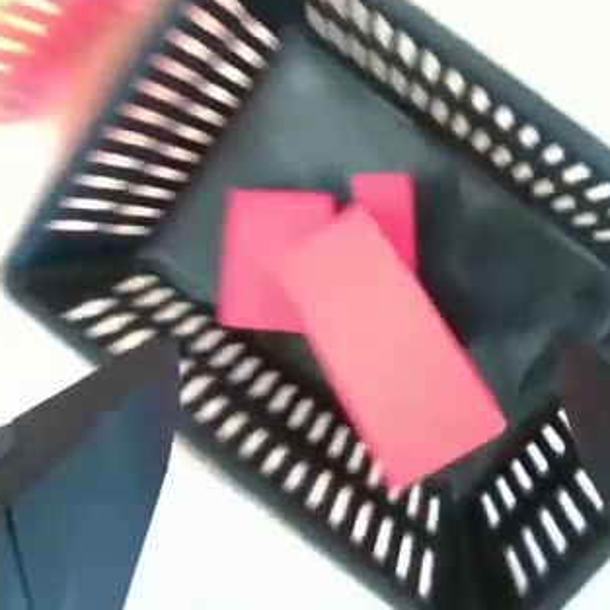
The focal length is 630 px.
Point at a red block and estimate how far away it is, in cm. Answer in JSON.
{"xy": [404, 379], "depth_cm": 14.5}
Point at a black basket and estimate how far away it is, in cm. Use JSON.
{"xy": [297, 78], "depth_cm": 18.6}
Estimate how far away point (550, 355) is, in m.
0.181
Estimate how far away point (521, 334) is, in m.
0.183
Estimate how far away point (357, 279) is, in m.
0.149
